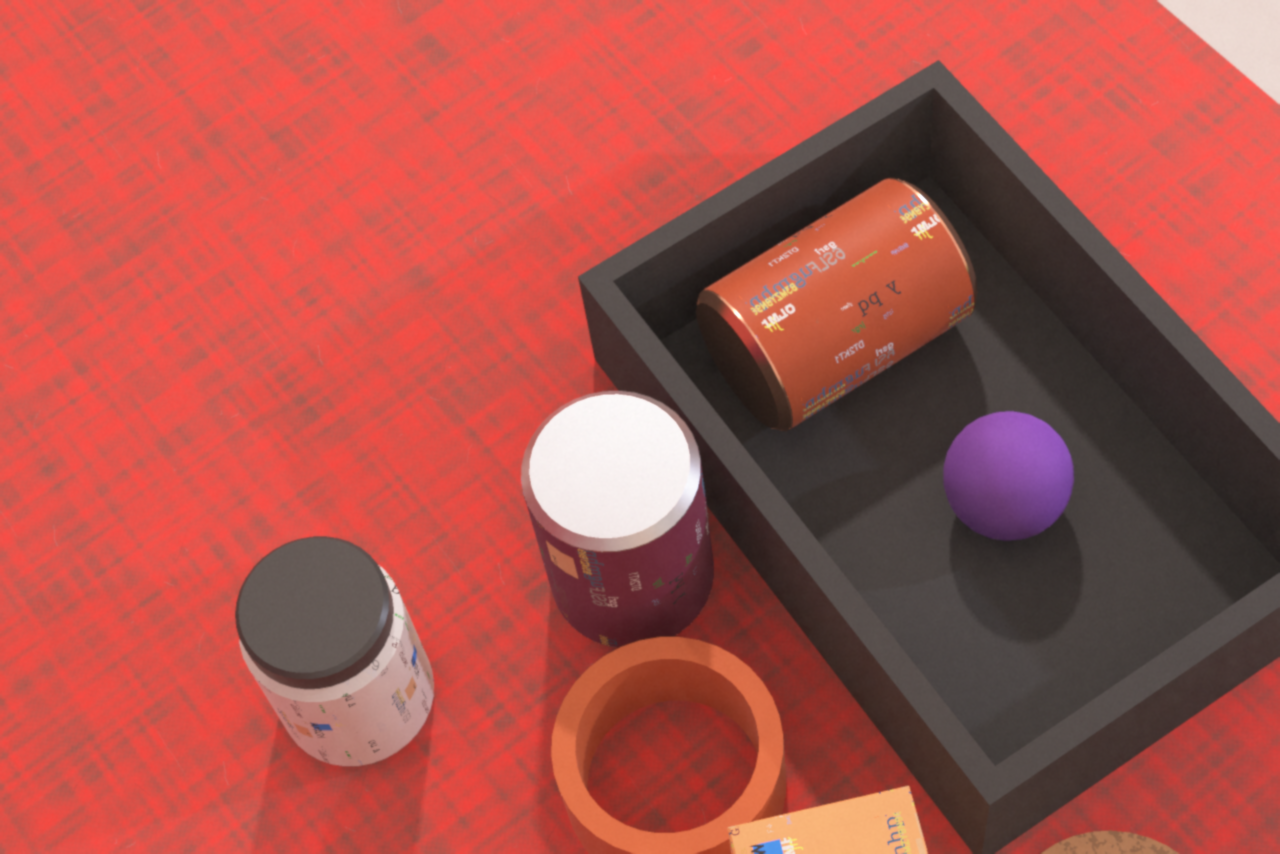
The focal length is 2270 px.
Nearer to camera: the spot at pixel (690, 12), or the can located at (837, 303)?
The can located at (837, 303).

What is the depth value of the ball located at (1008, 476)? I need it in cm.
Approx. 97.1cm.

For this image, determine the depth of the spot at pixel (827, 17). I need it in cm.
Approx. 116.5cm.

